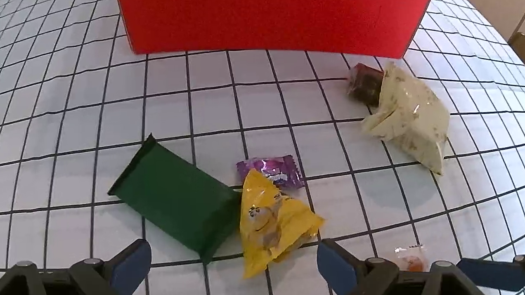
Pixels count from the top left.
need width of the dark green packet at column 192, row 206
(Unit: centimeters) Something like 4.7 cm.
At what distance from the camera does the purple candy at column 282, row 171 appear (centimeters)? Somewhere near 21.4 cm.
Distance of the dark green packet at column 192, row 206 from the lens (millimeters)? Maybe 194 mm.
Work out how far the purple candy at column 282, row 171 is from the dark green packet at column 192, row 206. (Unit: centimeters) Approximately 6.7 cm.
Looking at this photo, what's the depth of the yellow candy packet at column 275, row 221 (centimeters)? The yellow candy packet at column 275, row 221 sits about 16.6 cm away.
